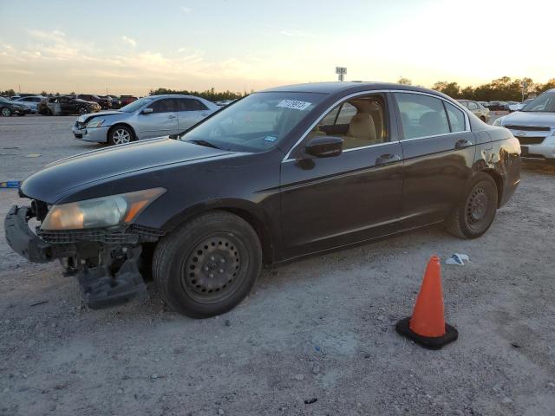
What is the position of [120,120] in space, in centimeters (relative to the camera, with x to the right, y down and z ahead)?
(-421, -233, 1222)

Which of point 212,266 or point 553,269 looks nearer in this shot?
point 212,266

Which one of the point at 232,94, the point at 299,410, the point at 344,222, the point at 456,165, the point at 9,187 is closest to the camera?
the point at 299,410

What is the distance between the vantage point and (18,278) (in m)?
3.90

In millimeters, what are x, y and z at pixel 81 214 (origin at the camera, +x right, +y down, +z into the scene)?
(-1237, 41, 2893)

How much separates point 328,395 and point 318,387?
8 cm

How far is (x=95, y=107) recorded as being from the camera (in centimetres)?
3331

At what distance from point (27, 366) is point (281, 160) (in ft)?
7.05

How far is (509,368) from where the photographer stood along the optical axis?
2787 mm

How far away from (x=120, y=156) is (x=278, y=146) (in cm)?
125

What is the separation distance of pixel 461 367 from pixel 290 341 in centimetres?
107

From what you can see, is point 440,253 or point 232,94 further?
point 232,94

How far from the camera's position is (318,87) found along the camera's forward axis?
4.24 m

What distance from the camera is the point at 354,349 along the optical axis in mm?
2961

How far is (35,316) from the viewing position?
3293 millimetres

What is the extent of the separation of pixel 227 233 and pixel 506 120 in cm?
895

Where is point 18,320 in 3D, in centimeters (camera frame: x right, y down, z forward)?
(-184, 80, 325)

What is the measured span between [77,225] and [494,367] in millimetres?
2735

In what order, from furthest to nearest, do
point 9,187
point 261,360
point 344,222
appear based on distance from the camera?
point 9,187
point 344,222
point 261,360

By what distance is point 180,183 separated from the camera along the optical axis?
122 inches

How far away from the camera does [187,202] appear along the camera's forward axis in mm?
3055

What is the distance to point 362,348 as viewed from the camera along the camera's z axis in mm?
2971

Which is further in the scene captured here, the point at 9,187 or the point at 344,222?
the point at 9,187
